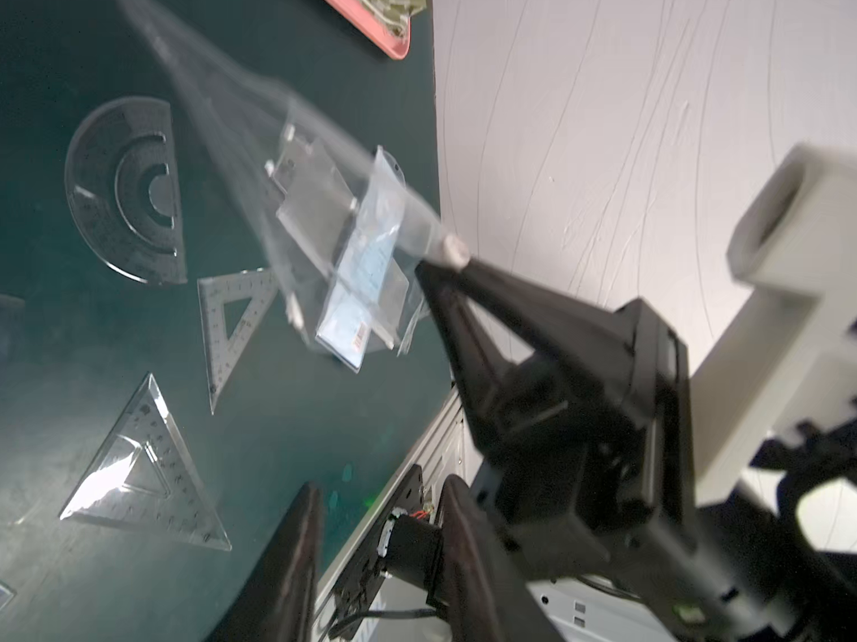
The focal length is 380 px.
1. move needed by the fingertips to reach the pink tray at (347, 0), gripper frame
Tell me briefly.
Approximately 2.9 centimetres left, 15.2 centimetres up and 35.2 centimetres forward.
